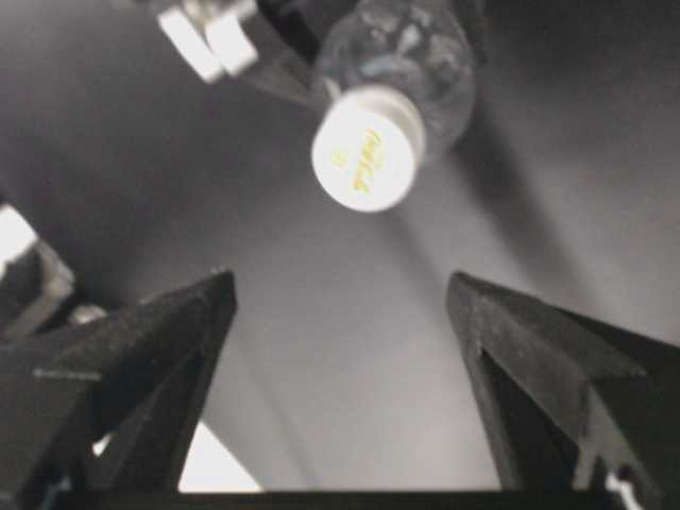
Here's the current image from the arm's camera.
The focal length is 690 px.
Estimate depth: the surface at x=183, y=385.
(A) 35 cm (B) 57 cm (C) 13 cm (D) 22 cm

(C)

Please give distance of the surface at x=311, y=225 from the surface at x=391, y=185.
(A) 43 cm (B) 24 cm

(B)

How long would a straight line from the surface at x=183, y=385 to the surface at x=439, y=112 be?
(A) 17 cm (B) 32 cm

(A)

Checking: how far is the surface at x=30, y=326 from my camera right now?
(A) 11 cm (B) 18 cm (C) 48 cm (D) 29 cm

(C)

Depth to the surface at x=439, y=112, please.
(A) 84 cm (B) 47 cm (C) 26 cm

(C)

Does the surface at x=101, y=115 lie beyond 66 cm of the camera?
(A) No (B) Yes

(A)

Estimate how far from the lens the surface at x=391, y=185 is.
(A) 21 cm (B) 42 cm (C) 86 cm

(A)

